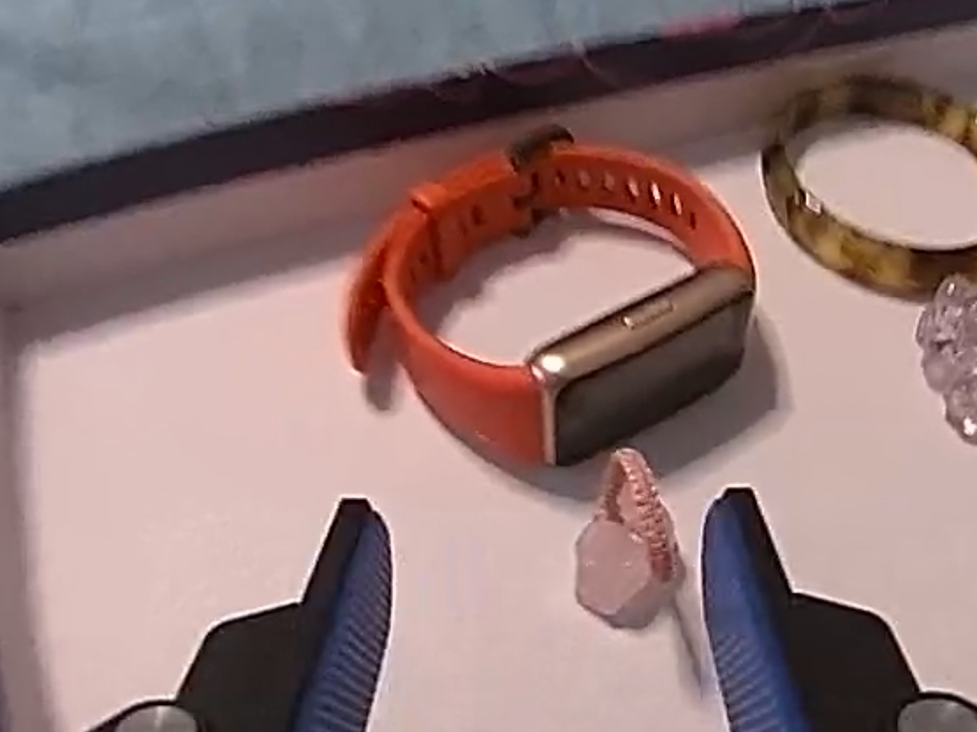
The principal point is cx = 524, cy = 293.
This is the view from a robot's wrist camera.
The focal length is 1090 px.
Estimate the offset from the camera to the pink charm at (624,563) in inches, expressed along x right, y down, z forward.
(0.5, 1.9, 6.2)
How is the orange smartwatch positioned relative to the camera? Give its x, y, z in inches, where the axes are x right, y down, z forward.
(0.6, 0.7, 6.6)
